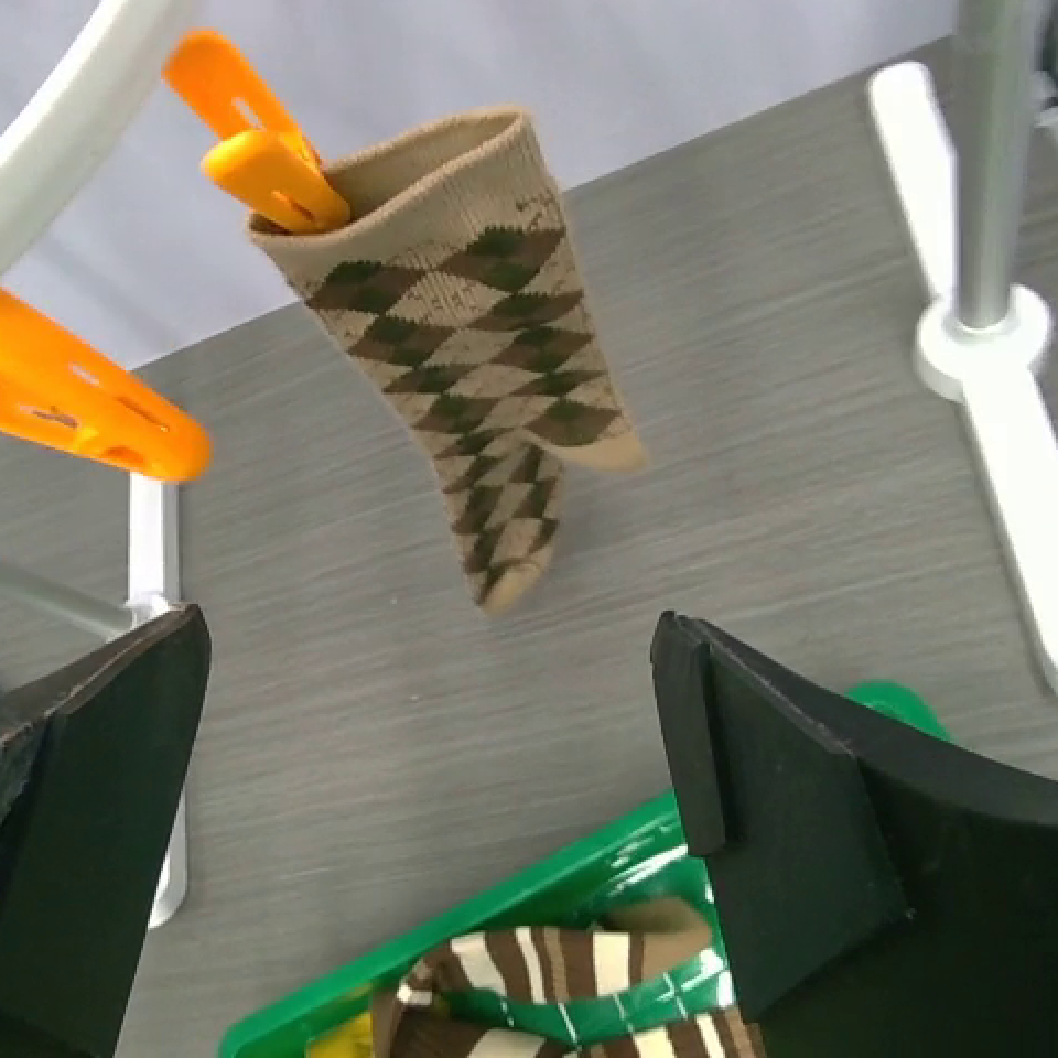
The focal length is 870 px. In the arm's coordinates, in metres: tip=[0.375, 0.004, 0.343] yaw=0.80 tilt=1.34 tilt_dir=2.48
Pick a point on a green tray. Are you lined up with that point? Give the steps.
Green tray: pixel (635, 858)
Where the gripper would land, going straight down: (726, 824)
Gap right in the picture ≈ -0.038 m
Gap up in the picture ≈ -0.016 m
Picture right, in the arm's axes = (cos(yaw), sin(yaw)) = (cos(0.80), sin(0.80)) = (0.697, 0.717)
Picture up, in the arm's axes = (-sin(yaw), cos(yaw)) = (-0.717, 0.697)
Move = gap right × picture right + gap up × picture up = -0.038 × (0.697, 0.717) + (-0.016) × (-0.717, 0.697) = (-0.015, -0.038) m
Target = tip + move = (0.375, 0.004) + (-0.015, -0.038) = (0.360, -0.034) m
Distance to move = √((-0.015)² + (-0.038)²) = 0.041 m
Lined up (within 0.02 m)? 0.041 ≥ 0.02, so no
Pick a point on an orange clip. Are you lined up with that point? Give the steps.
Orange clip: pixel (263, 164)
Where the gripper would land, going straight down: (726, 824)
Gap right in the picture ≈ -0.025 m
Gap up in the picture ≈ 0.096 m
Picture right, in the arm's axes = (cos(yaw), sin(yaw)) = (cos(0.80), sin(0.80)) = (0.697, 0.717)
Picture up, in the arm's axes = (-sin(yaw), cos(yaw)) = (-0.717, 0.697)
Move = gap right × picture right + gap up × picture up = -0.025 × (0.697, 0.717) + 0.096 × (-0.717, 0.697) = (-0.086, 0.049) m
Target = tip + move = (0.375, 0.004) + (-0.086, 0.049) = (0.289, 0.053) m
Distance to move = √((-0.086)² + 0.049²) = 0.099 m
Lined up (within 0.02 m)? 0.099 ≥ 0.02, so no
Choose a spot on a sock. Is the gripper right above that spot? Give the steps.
Sock: pixel (450, 292)
Where the gripper would land, going straight down: (726, 824)
Gap right in the picture ≈ -0.013 m
Gap up in the picture ≈ 0.108 m
Picture right, in the arm's axes = (cos(yaw), sin(yaw)) = (cos(0.80), sin(0.80)) = (0.697, 0.717)
Picture up, in the arm's axes = (-sin(yaw), cos(yaw)) = (-0.717, 0.697)
Move = gap right × picture right + gap up × picture up = -0.013 × (0.697, 0.717) + 0.108 × (-0.717, 0.697) = (-0.086, 0.066) m
Target = tip + move = (0.375, 0.004) + (-0.086, 0.066) = (0.289, 0.070) m
Distance to move = √((-0.086)² + 0.066²) = 0.108 m
Lined up (within 0.02 m)? 0.108 ≥ 0.02, so no
